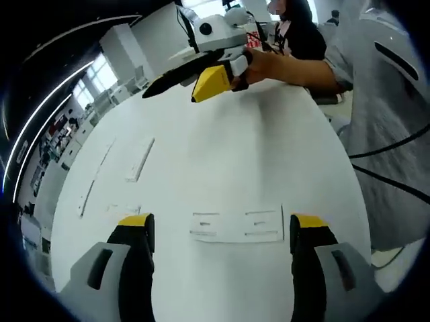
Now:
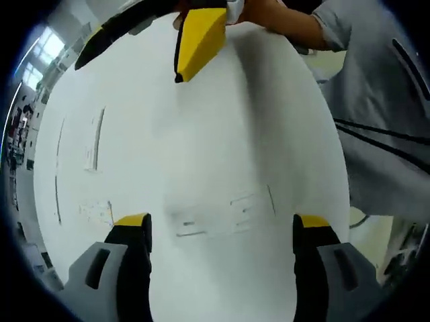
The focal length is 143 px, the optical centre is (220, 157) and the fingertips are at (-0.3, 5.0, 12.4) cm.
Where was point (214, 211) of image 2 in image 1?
[230, 220]
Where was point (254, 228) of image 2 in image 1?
[264, 241]
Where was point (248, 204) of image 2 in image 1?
[261, 218]
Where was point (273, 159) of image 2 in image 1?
[284, 181]
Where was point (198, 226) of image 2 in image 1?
[213, 231]
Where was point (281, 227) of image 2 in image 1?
[287, 238]
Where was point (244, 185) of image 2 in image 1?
[256, 200]
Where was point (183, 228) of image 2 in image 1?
[200, 232]
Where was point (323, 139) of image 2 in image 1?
[334, 165]
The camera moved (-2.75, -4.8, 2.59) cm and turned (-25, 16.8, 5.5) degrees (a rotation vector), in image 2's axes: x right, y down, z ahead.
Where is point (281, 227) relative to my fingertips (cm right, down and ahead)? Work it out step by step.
In image 1: (287, 238)
Lens distortion: too large to triangulate
Depth by eye ≈ 13.0 cm
Right of the camera ≈ 6.5 cm
Down from the camera ≈ 7.4 cm
From the fingertips = (right, down, depth) - fingertips = (6.5, 7.4, 13.0) - (-0.3, 5.0, 12.4) = (6.8, 2.4, 0.6) cm
Between the fingers? no
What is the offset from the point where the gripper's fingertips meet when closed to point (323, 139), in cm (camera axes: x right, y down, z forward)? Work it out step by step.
In image 1: (334, 165)
Lens distortion: too large to triangulate
Depth by eye ≈ 14.3 cm
Right of the camera ≈ 12.9 cm
Down from the camera ≈ -2.2 cm
From the fingertips = (right, down, depth) - fingertips = (12.9, -2.2, 14.3) - (-0.3, 5.0, 12.4) = (13.2, -7.2, 1.9) cm
Between the fingers? no
